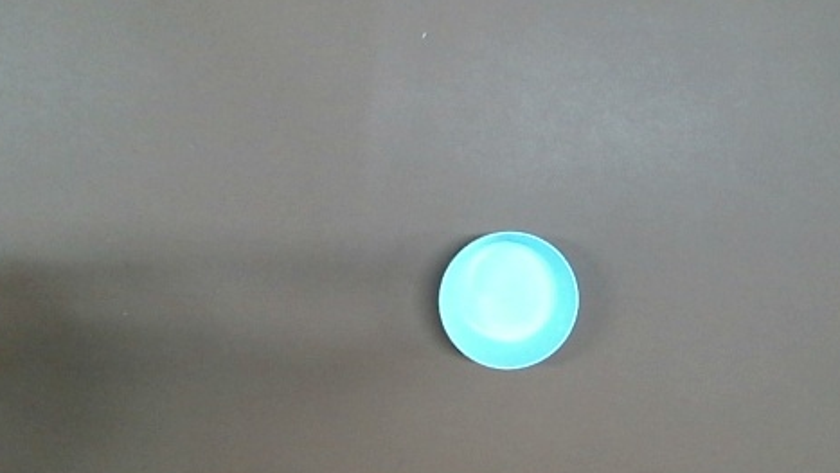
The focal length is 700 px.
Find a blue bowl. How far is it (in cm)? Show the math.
Pixel: (509, 301)
Endpoints: (437, 301), (580, 301)
Apparent size = 580 - 437 = 143 px
Actual size ≈ 12.6 cm
Distance from the camera = focal length * actual size / apparent size = 700 * 12.6 / 143 = 61.7 cm
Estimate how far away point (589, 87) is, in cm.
61.9
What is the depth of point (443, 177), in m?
0.63
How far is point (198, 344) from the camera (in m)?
0.65
